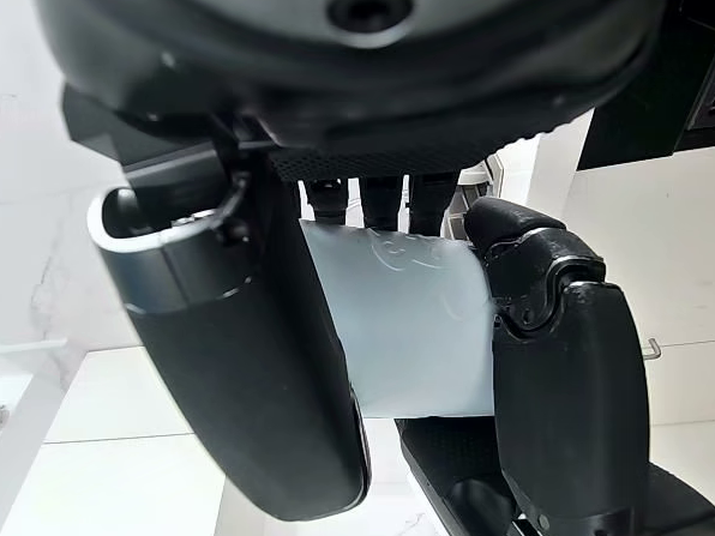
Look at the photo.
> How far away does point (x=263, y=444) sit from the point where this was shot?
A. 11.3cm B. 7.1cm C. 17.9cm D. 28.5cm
B.
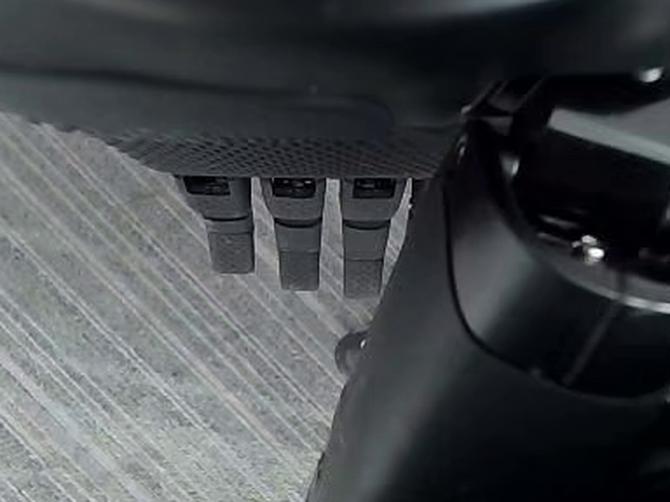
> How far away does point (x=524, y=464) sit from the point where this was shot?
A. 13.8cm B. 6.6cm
B.
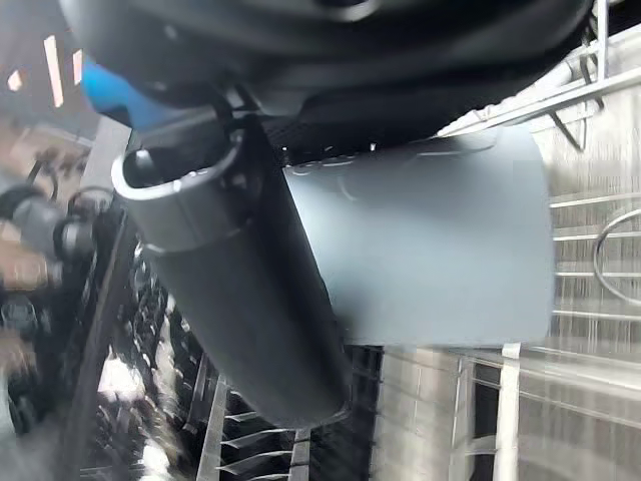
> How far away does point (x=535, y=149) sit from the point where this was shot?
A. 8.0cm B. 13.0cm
A.
